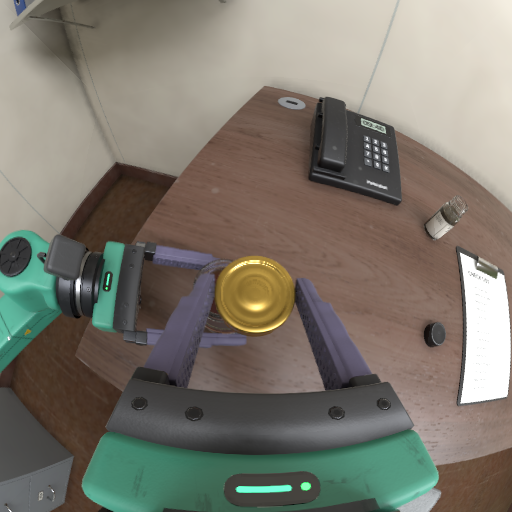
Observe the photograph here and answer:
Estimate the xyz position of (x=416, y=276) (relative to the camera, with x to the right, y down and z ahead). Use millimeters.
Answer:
(269, 34, 316)

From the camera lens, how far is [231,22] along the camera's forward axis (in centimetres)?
41.3

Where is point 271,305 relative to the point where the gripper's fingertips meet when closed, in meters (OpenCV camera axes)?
(0.011, 0.012, -0.012)

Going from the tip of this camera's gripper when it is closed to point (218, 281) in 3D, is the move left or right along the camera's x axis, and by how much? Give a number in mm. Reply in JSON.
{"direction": "left", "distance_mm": 26}

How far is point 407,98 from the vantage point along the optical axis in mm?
442

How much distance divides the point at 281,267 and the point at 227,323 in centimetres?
5.6

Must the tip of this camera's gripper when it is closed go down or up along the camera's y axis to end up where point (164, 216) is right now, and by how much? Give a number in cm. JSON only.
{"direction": "up", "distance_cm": 8.4}

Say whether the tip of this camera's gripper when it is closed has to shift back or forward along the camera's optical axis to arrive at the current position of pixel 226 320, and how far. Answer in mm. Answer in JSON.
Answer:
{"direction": "back", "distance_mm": 19}

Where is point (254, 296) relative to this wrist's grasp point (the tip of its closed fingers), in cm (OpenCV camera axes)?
(0.0, 0.5, -1.1)

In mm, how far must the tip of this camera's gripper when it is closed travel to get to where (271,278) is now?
14

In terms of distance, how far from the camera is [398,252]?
333 millimetres

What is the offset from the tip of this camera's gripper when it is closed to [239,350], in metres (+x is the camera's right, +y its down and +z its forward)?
(-0.019, 0.091, 0.091)

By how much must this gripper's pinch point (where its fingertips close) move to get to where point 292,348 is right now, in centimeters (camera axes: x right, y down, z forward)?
(4.5, 9.1, 9.5)

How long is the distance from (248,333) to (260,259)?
5.4cm

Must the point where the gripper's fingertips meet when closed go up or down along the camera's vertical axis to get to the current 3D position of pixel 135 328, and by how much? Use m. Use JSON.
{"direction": "down", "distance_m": 0.046}

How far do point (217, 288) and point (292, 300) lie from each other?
53 mm

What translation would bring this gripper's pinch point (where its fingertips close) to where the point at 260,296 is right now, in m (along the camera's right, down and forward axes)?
(0.004, 0.006, -0.011)

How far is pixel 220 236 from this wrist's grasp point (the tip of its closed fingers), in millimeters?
172

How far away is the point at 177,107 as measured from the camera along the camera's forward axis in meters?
0.763

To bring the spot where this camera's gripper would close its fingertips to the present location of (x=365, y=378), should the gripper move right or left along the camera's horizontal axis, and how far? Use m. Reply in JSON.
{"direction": "right", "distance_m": 0.041}
